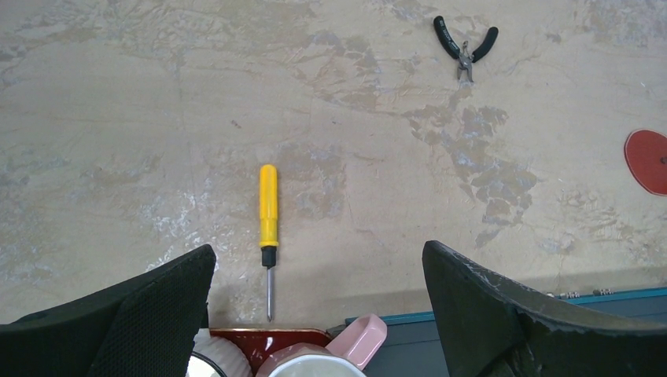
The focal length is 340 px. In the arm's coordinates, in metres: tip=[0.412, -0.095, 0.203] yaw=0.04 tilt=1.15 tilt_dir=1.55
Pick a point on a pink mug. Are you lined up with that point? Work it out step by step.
Pink mug: pixel (302, 359)
Where the gripper would land, going straight down: (302, 277)
Error right in the image ~ -0.003 m
Error up in the image ~ -0.056 m
Image right, in the arm's axes = (cos(yaw), sin(yaw)) = (cos(0.04), sin(0.04)) = (0.999, 0.040)
Image up, in the arm's axes = (-sin(yaw), cos(yaw)) = (-0.040, 0.999)
Move = error right * image right + error up * image up = -0.003 * (0.999, 0.040) + (-0.056) * (-0.040, 0.999) = (-0.001, -0.056) m
Goal = tip + move = (0.412, -0.095) + (-0.001, -0.056) = (0.411, -0.151) m
Length of the move = sqrt((-0.001)**2 + (-0.056)**2) = 0.056 m
Lined up (within 0.02 m)? 0.056 >= 0.02, so no
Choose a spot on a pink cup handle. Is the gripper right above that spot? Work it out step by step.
Pink cup handle: pixel (355, 345)
Where the gripper would land, going straight down: (302, 277)
Error right in the image ~ 0.032 m
Error up in the image ~ -0.050 m
Image right, in the arm's axes = (cos(yaw), sin(yaw)) = (cos(0.04), sin(0.04)) = (0.999, 0.040)
Image up, in the arm's axes = (-sin(yaw), cos(yaw)) = (-0.040, 0.999)
Move = error right * image right + error up * image up = 0.032 * (0.999, 0.040) + (-0.050) * (-0.040, 0.999) = (0.034, -0.049) m
Goal = tip + move = (0.412, -0.095) + (0.034, -0.049) = (0.446, -0.144) m
Length of the move = sqrt(0.034**2 + (-0.049)**2) = 0.060 m
Lined up (within 0.02 m)? 0.060 >= 0.02, so no
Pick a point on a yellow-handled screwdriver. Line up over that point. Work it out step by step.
Yellow-handled screwdriver: pixel (267, 173)
Where the gripper would land, going straight down: (302, 277)
Error right in the image ~ -0.038 m
Error up in the image ~ 0.098 m
Image right, in the arm's axes = (cos(yaw), sin(yaw)) = (cos(0.04), sin(0.04)) = (0.999, 0.040)
Image up, in the arm's axes = (-sin(yaw), cos(yaw)) = (-0.040, 0.999)
Move = error right * image right + error up * image up = -0.038 * (0.999, 0.040) + 0.098 * (-0.040, 0.999) = (-0.042, 0.096) m
Goal = tip + move = (0.412, -0.095) + (-0.042, 0.096) = (0.370, 0.001) m
Length of the move = sqrt((-0.042)**2 + 0.096**2) = 0.105 m
Lined up before the move (within 0.02 m)? 0.105 >= 0.02, so no
